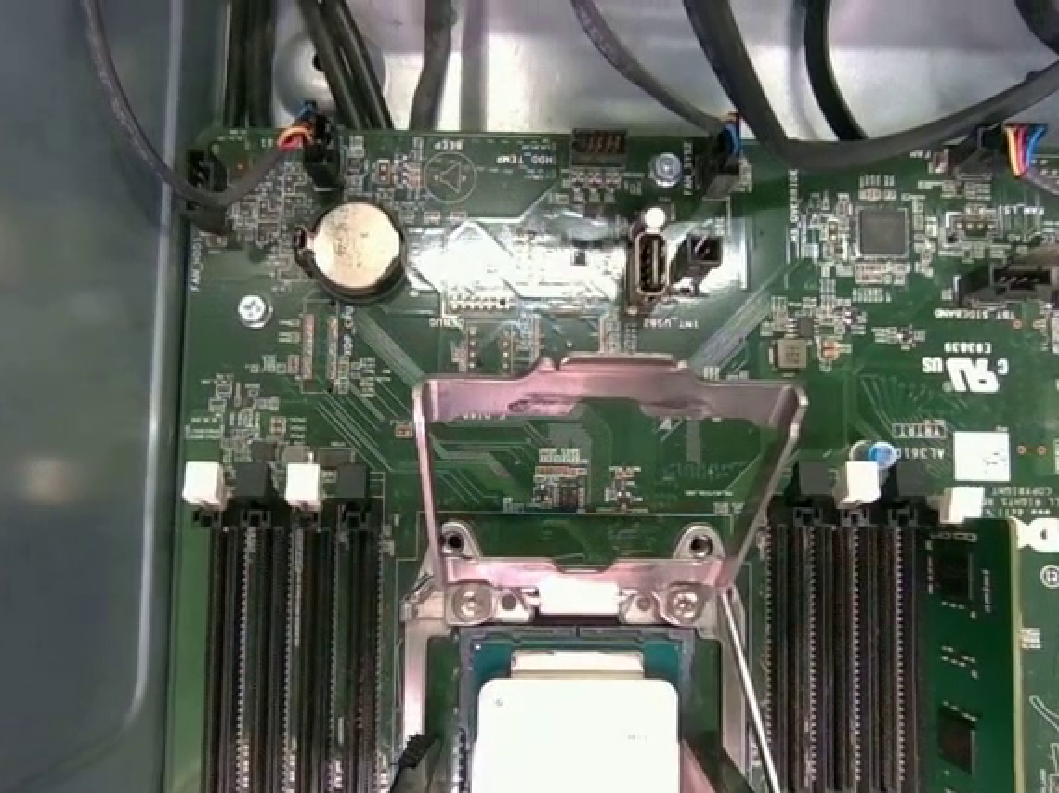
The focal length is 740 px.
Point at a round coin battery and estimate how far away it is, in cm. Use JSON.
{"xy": [352, 244], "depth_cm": 16.5}
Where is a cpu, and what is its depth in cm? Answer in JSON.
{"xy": [573, 779], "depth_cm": 15.0}
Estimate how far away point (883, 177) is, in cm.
17.5
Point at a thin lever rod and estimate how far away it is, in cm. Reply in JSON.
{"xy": [753, 710], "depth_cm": 16.3}
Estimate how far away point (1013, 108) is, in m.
0.164
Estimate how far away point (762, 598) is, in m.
0.166
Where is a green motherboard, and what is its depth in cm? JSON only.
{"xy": [857, 374], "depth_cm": 17.1}
